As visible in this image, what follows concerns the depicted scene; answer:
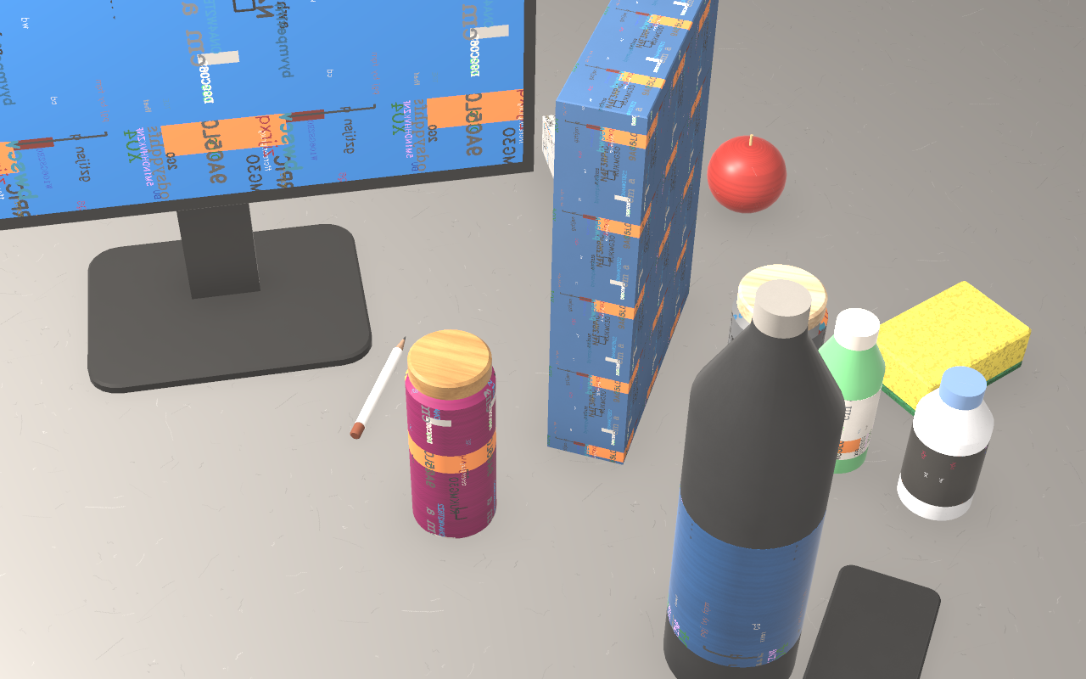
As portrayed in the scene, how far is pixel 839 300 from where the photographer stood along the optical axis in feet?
4.394

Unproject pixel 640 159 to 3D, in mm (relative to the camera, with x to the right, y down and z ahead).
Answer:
(60, -112, 1011)

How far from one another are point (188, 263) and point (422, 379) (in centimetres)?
32.7

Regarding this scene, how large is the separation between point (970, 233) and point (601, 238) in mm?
477

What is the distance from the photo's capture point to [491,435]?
3.589 ft

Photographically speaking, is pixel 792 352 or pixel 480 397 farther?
pixel 480 397

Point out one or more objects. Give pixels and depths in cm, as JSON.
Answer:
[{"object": "sponge", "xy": [948, 343], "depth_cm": 124.4}, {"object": "pen", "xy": [377, 390], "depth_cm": 124.2}]

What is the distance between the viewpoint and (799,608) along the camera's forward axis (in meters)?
1.006

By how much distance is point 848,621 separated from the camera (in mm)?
1089

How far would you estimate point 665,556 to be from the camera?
1.138 metres

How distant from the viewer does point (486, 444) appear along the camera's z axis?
1.091m

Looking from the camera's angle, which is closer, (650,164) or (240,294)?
(650,164)

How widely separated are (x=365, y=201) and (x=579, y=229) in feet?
1.334

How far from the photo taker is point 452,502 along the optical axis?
1113mm

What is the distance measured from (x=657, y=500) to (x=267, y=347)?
1.091 ft

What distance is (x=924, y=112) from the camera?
153.7cm

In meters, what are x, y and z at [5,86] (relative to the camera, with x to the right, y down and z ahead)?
(-0.376, -0.177, 1.138)

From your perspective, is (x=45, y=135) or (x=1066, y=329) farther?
(x=1066, y=329)
